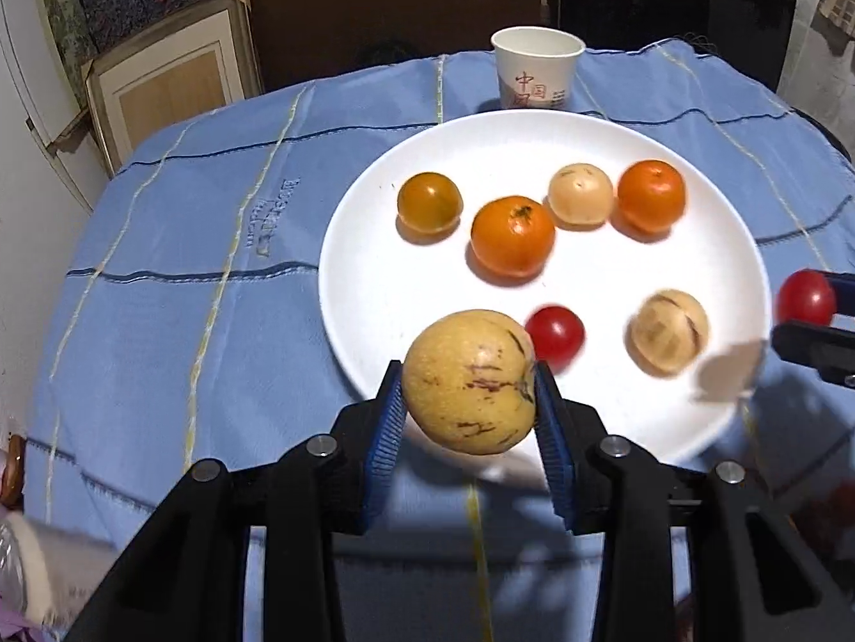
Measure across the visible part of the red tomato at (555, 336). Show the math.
Actual size ≈ 2.8 cm
Endpoints: (531, 315), (577, 354)
Size in pixels = √((577 - 531)² + (354 - 315)²) = 60 px
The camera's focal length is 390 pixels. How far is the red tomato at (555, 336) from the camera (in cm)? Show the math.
Depth = focal length · actual size / size in pixels = 390 · 2.8 / 60 = 18.2 cm
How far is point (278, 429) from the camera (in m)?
0.18
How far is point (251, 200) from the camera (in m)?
0.28
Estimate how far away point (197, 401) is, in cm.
18.2
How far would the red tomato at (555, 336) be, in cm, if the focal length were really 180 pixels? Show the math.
Depth = focal length · actual size / size in pixels = 180 · 2.8 / 60 = 8.4 cm
